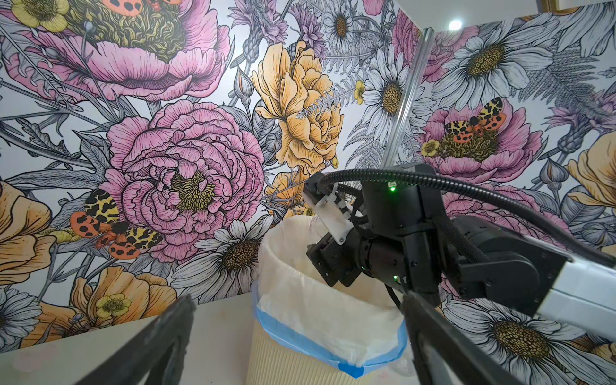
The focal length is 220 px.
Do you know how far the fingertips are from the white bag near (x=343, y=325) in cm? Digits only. 21.7
